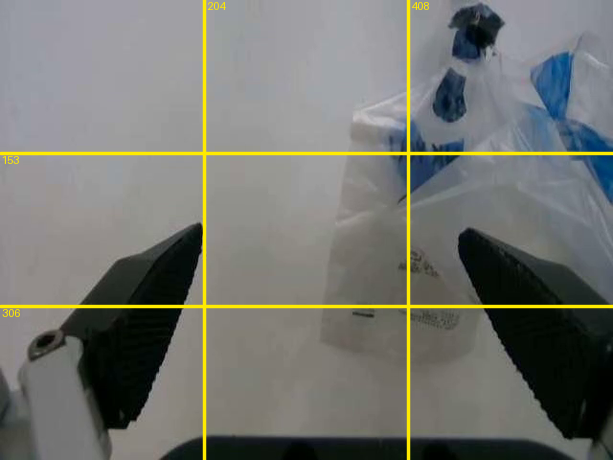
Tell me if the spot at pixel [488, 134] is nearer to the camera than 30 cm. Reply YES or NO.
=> NO.
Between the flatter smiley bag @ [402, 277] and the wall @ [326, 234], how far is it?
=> 13.2 cm.
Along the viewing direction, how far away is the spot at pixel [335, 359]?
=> 53.0 cm.
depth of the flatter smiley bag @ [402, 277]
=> 49.2 cm.
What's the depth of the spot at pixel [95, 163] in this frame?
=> 44.4 cm.
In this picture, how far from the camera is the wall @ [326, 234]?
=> 48.8 cm.
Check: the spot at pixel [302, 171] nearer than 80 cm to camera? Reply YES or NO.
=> YES.
